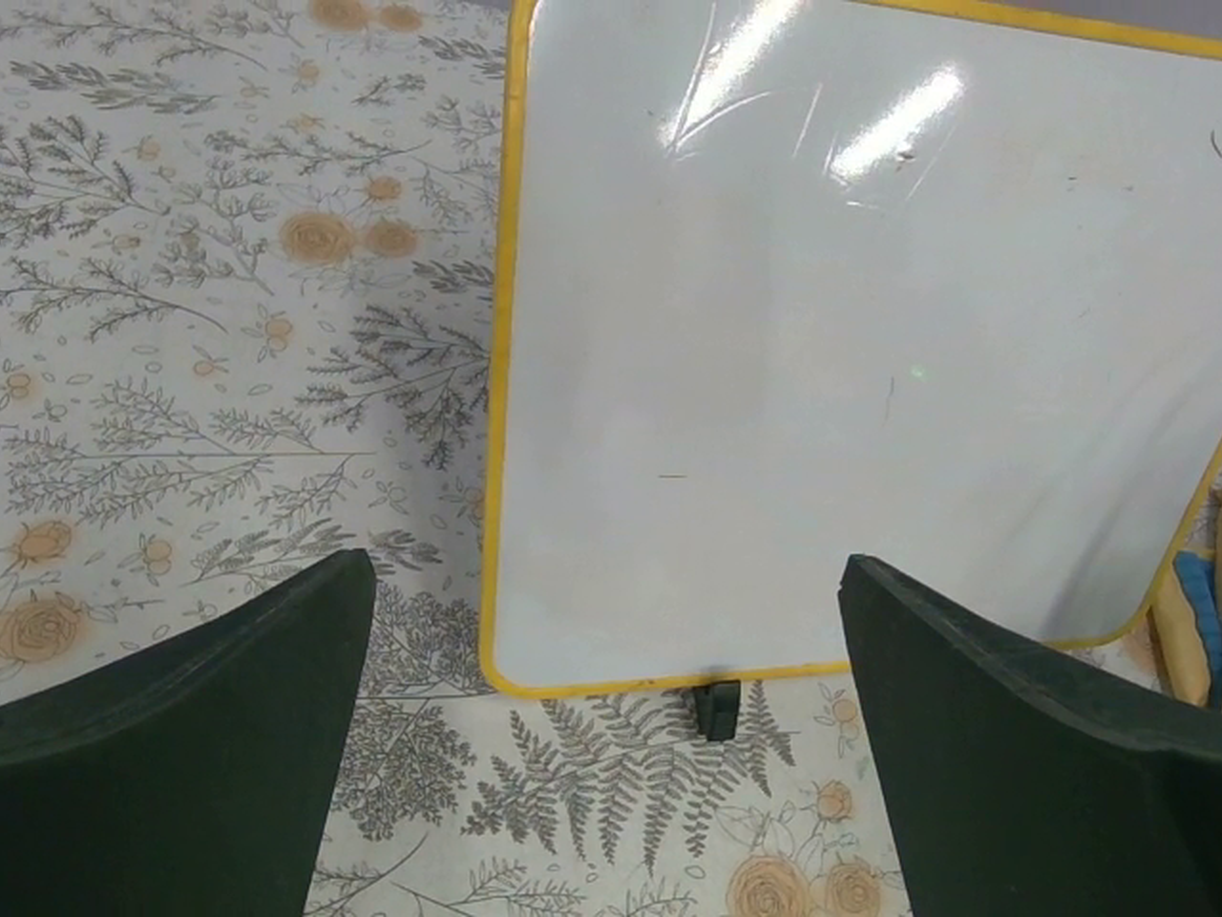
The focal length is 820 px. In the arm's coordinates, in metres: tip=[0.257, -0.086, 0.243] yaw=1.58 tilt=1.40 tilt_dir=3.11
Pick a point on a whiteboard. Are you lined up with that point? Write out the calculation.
Whiteboard: at (913, 243)
Going straight down, the gripper lands at: (484, 780)
Gap right in the image ~ 0.121 m
Gap up in the image ~ 0.158 m
Image right, in the arm's axes = (cos(yaw), sin(yaw)) = (cos(1.58), sin(1.58)) = (-0.009, 1.000)
Image up, in the arm's axes = (-sin(yaw), cos(yaw)) = (-1.000, -0.009)
Move = gap right * image right + gap up * image up = 0.121 * (-0.009, 1.000) + 0.158 * (-1.000, -0.009) = (-0.159, 0.120) m
Goal = tip + move = (0.257, -0.086) + (-0.159, 0.120) = (0.098, 0.034) m
Length of the move = sqrt((-0.159)**2 + 0.120**2) = 0.199 m
Lined up (within 0.02 m)? 0.199 >= 0.02, so no
